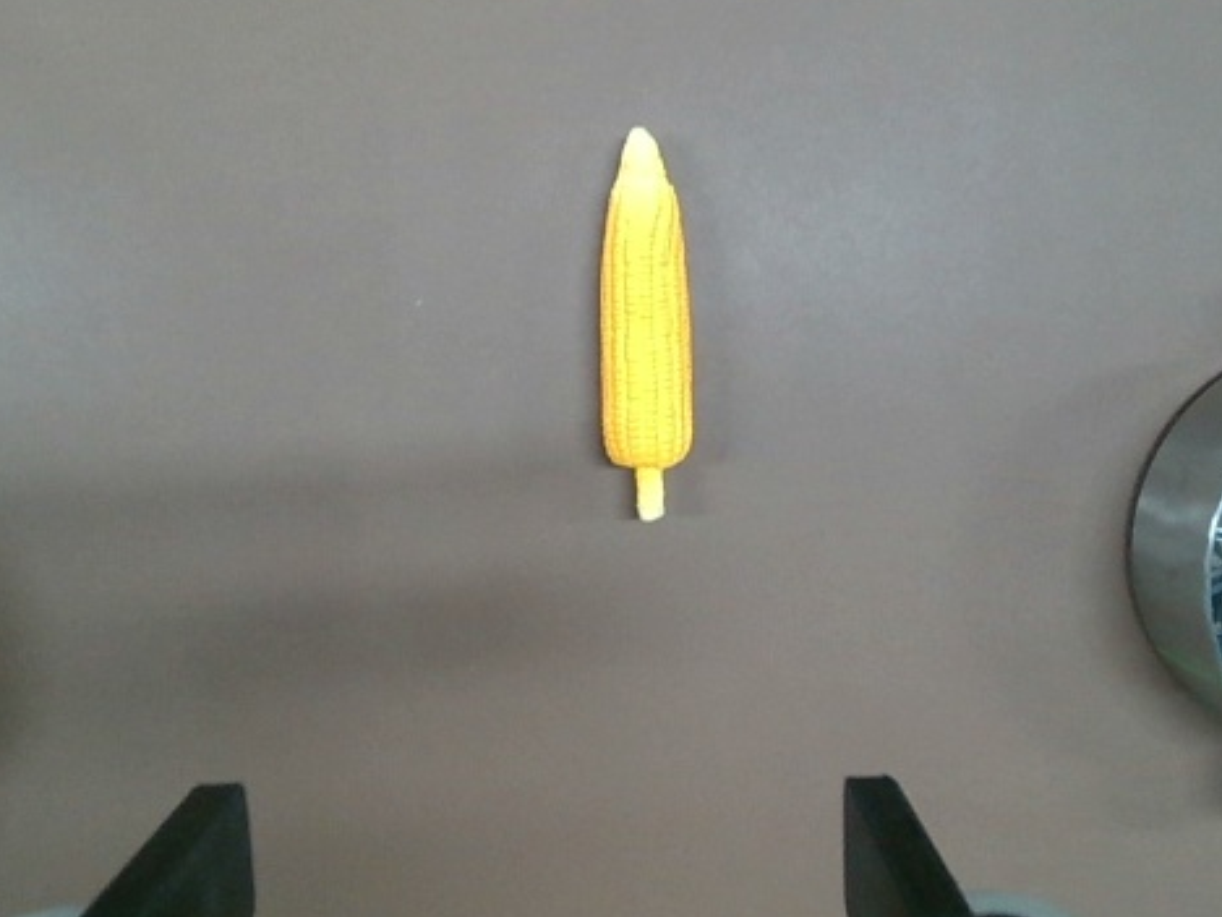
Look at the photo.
Quick check: width of the corn @ x=643, y=296?
Answer:
approx. 4.5cm
Sanity check: how long is the corn @ x=643, y=296 really?
Answer:
approx. 21.0cm
